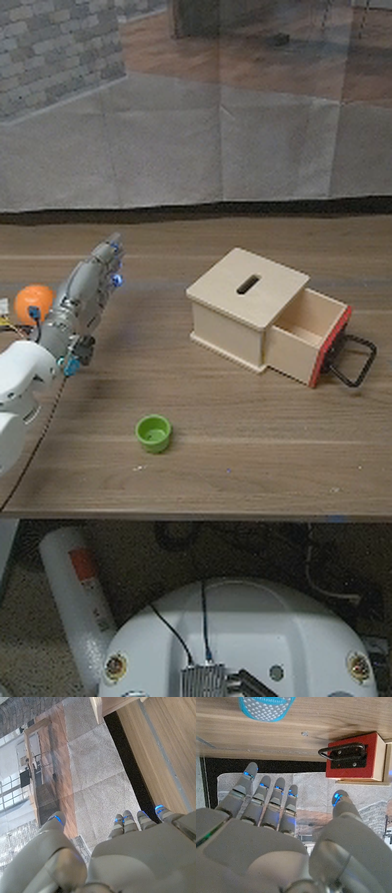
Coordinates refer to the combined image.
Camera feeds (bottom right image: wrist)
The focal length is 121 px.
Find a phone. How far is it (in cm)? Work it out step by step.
Location: (267, 707)
Edges: (240, 709), (288, 709)
Size in the image = 288 - 240 = 48 px
True size ≈ 4.8 cm
Distance from the camera = focal length * true size / size in the image = 121 * 4.8 / 48 = 12.1 cm
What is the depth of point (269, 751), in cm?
46.4
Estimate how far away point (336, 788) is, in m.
0.764
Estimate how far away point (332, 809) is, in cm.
77.7
